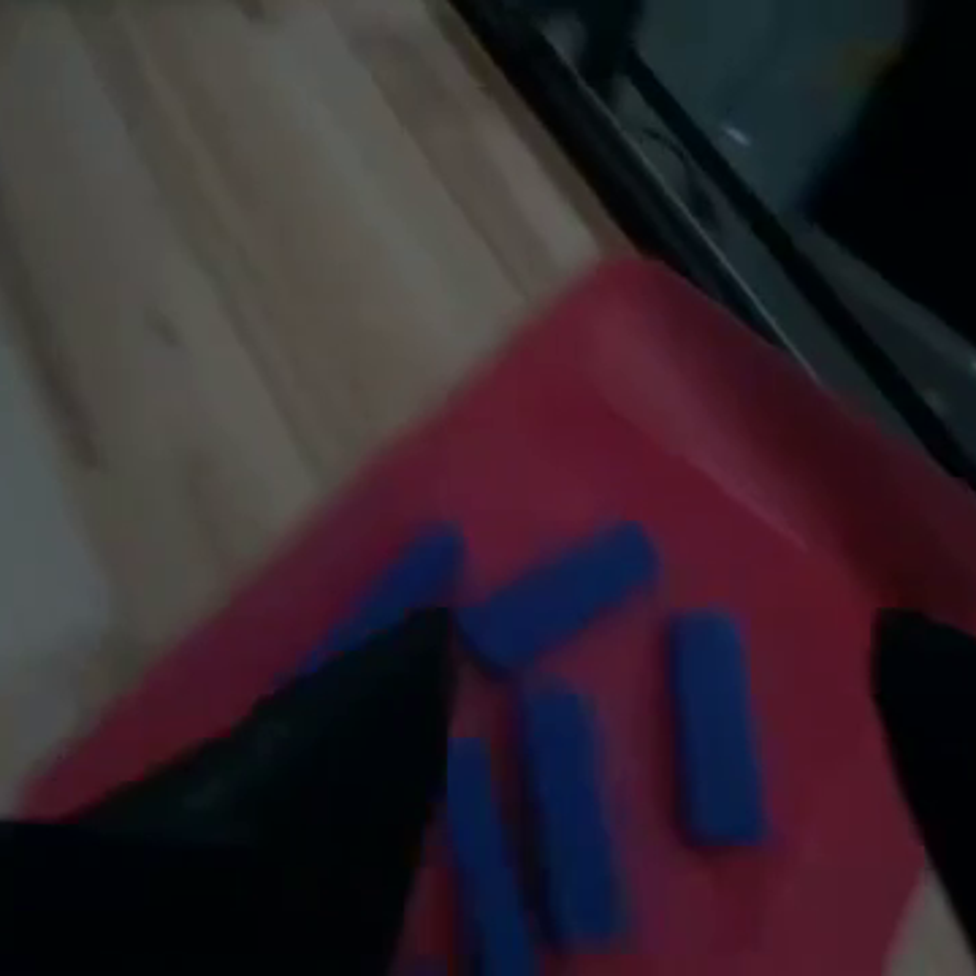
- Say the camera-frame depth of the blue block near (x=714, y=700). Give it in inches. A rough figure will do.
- 12 inches
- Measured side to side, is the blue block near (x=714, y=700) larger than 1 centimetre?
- Yes
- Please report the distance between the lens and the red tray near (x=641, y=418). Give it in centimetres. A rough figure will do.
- 36 centimetres
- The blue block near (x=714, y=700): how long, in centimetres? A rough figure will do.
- 7 centimetres
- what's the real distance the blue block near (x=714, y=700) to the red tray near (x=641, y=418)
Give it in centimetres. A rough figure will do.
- 12 centimetres
